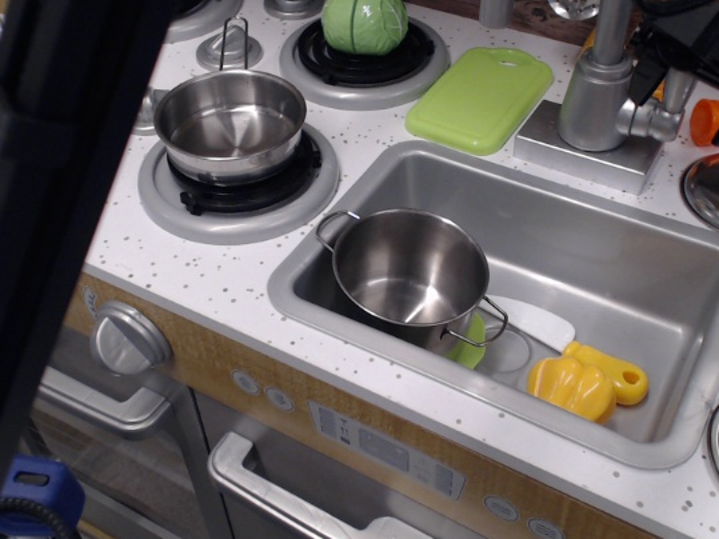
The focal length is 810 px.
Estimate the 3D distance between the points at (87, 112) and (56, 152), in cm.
0.9
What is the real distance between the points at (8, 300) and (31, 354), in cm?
1.5
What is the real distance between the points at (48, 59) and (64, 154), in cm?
1.8
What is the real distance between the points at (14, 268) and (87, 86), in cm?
3.8
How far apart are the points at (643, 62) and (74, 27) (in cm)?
37.9
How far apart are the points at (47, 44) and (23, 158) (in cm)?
2.1
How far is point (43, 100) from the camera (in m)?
0.139
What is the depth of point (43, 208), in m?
0.150
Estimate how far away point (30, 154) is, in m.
0.143
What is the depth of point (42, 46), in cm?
13.6
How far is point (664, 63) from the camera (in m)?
0.447
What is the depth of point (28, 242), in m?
0.152
